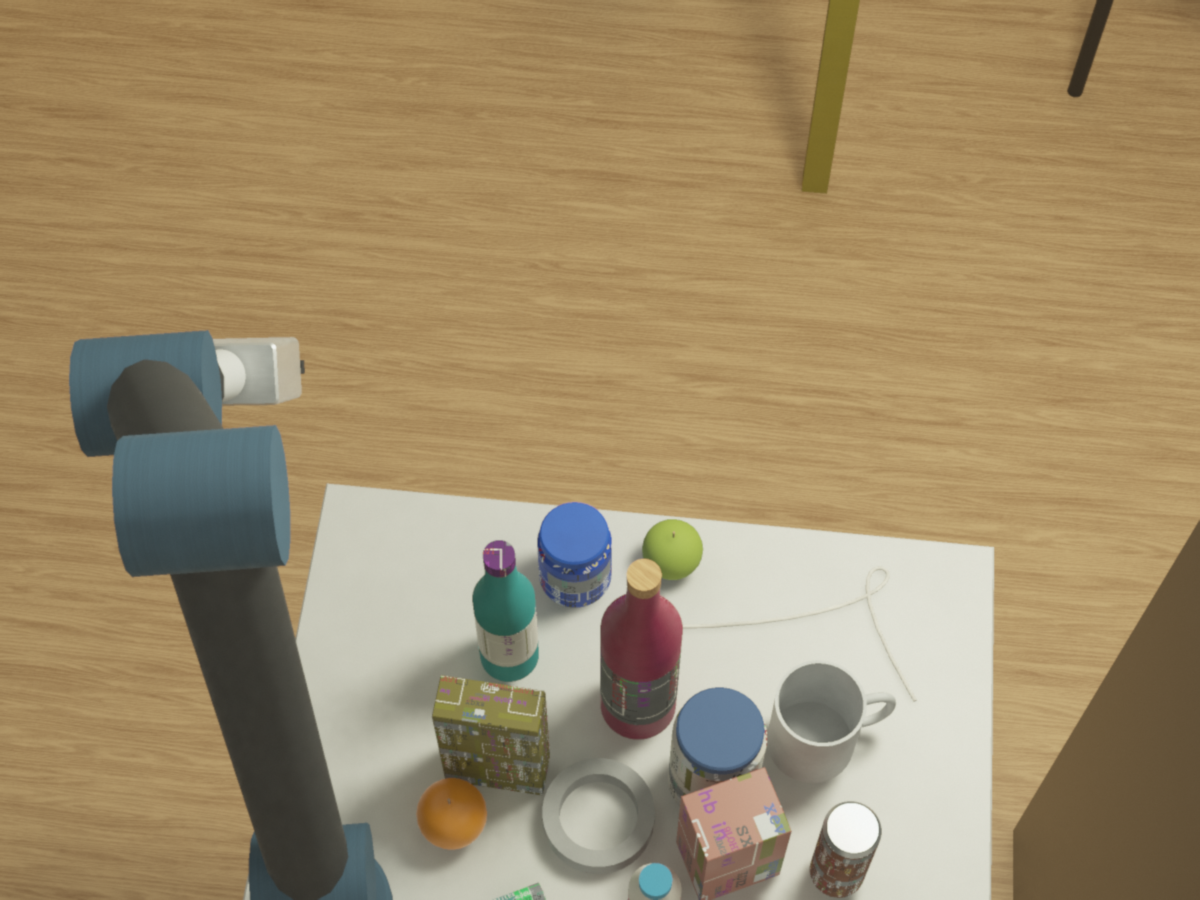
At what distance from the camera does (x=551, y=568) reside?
6.228ft

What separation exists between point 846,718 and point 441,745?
1.330 feet

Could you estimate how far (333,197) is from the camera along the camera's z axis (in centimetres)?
335.2

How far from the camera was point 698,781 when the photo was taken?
1763mm

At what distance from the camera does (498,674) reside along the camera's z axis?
1.92 meters

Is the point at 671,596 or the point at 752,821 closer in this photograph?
the point at 752,821

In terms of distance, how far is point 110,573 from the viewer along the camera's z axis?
300.0cm

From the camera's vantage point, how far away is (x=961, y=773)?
1882 mm

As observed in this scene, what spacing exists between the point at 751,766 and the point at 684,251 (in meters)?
1.67

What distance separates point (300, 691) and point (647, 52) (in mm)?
2269

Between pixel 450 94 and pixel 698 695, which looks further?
pixel 450 94

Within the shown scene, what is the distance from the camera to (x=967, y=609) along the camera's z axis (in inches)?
77.44

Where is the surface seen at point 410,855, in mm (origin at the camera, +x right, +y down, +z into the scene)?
(-182, 389, 1842)

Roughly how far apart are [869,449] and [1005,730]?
1.676 ft

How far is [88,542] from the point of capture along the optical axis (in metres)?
3.03

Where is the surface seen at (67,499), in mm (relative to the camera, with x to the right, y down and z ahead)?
(-850, 79, 3064)

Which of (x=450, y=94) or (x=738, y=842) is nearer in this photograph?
(x=738, y=842)
